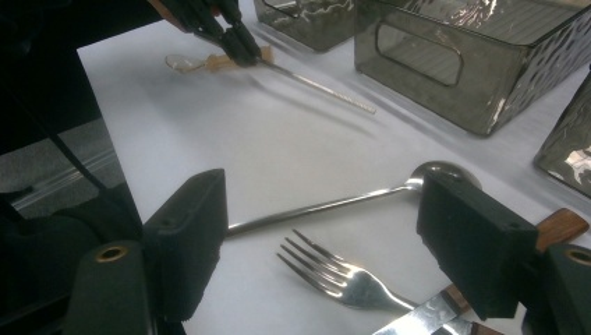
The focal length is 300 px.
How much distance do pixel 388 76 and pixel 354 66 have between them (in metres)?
0.046

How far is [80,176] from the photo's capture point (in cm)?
119.7

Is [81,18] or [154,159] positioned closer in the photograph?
[154,159]

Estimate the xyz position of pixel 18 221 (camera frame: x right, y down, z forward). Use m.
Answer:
(-0.255, 0.049, 0.278)

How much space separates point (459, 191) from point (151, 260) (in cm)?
7.9

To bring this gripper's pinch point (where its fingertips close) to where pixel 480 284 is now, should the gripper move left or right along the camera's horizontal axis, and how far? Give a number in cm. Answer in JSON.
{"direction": "right", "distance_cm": 3.7}

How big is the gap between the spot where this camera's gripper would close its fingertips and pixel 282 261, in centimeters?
9.6

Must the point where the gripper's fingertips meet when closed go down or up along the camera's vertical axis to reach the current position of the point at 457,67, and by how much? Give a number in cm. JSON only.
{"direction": "up", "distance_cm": 7.8}

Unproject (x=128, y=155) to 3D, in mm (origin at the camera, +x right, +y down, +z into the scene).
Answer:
(-154, -11, 279)

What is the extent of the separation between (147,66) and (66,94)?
3.494 ft

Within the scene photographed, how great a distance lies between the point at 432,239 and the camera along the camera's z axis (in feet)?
0.308

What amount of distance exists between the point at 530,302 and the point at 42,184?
1.538 meters

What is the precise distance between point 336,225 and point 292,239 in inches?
1.23

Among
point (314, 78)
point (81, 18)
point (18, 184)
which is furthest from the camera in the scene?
point (18, 184)

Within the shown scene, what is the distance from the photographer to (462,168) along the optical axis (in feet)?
0.703

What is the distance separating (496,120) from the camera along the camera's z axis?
223 mm

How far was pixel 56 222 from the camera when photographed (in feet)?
0.910

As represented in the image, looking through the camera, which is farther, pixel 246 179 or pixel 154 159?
pixel 154 159

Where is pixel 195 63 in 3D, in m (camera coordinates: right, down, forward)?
(-0.122, -0.128, 0.371)

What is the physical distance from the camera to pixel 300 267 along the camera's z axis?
18.7cm

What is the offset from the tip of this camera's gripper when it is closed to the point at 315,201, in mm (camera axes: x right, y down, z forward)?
(6, 18, 106)

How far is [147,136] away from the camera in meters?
0.294

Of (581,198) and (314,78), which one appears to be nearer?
(581,198)

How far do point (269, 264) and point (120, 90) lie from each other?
11.60 inches

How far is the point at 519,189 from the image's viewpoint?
202mm

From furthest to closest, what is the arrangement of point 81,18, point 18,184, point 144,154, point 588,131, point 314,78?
point 18,184
point 81,18
point 314,78
point 144,154
point 588,131

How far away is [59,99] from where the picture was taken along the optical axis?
1174 millimetres
